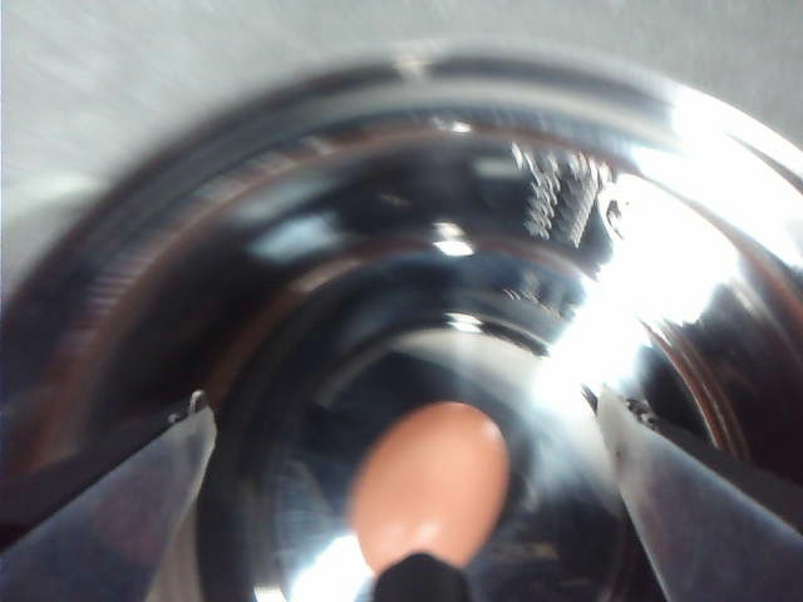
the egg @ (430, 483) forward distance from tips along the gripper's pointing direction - 1.5 centimetres
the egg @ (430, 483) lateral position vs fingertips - Right by 0.6 centimetres
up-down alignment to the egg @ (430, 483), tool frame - Down by 3.4 centimetres
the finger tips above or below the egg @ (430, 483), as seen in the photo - Above
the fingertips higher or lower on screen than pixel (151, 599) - Higher
